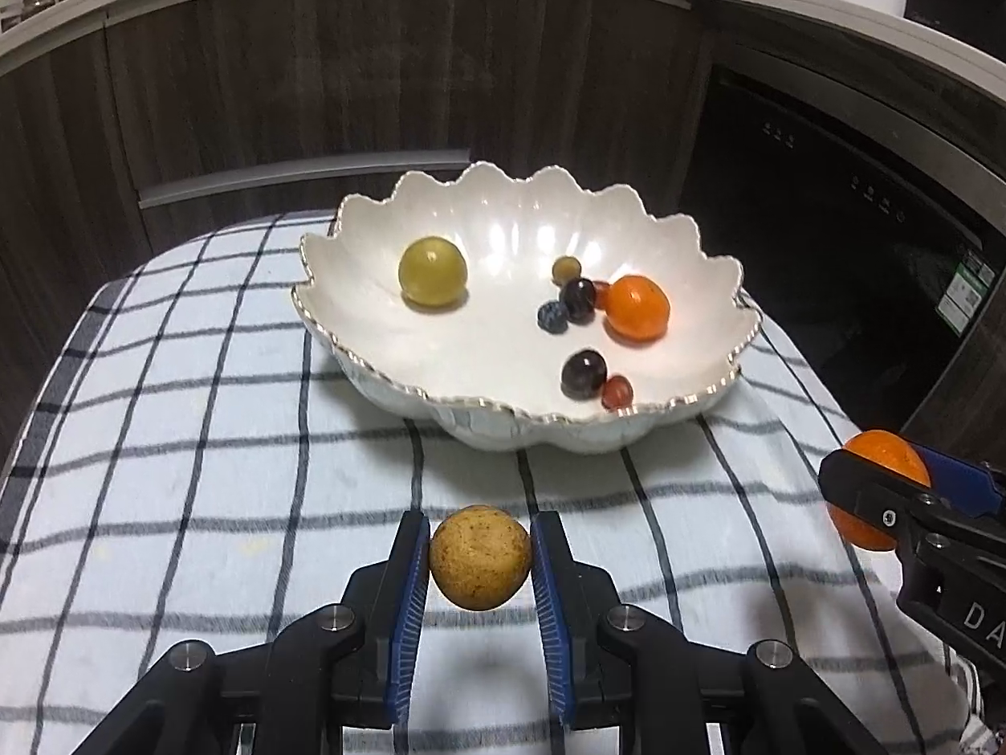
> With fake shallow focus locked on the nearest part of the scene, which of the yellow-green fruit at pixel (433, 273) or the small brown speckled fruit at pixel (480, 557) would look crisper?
the small brown speckled fruit
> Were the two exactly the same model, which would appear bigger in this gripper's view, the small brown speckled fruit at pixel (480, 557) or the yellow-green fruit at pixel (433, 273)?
the small brown speckled fruit
